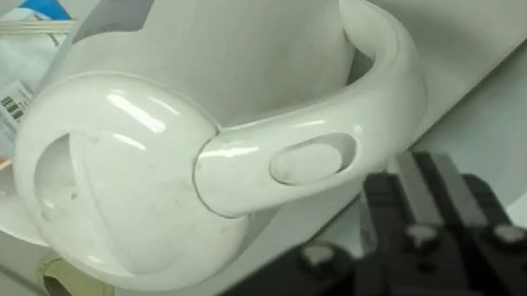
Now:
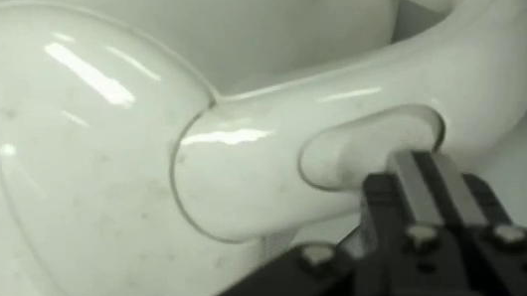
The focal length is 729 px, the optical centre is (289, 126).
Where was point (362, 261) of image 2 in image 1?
on the gripper
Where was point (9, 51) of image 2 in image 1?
[95, 100]
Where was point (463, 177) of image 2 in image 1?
on the gripper
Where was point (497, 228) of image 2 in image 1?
on the gripper
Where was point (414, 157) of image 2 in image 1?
on the gripper
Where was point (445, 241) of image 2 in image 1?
on the gripper
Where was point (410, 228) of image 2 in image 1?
on the gripper
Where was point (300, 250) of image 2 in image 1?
on the gripper
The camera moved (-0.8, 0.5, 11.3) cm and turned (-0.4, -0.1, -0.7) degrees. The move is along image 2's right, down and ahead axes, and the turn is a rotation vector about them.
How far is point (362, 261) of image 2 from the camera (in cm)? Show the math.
In image 1: it moves with the camera, so can't triangulate
Depth ~ 13.1 cm
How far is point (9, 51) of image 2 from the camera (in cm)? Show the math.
In image 1: (95, 100)
Lens distortion: small
Corrected for the turn = (95, 100) rotated by (0.4, 0.1, 0.7) degrees = (97, 93)
Disparity in x = 97 - 9 = 88 px
Pixels from centre = 97 - 289 = -192 px
Depth = (focal length * move right - pixels from centre * move ahead) / disparity = (729 * (-0.8) - (-192) * 11.3) / 88 = (-583.2 - (-2169.6)) / 88 = 1586.4 / 88 = 18.0 cm
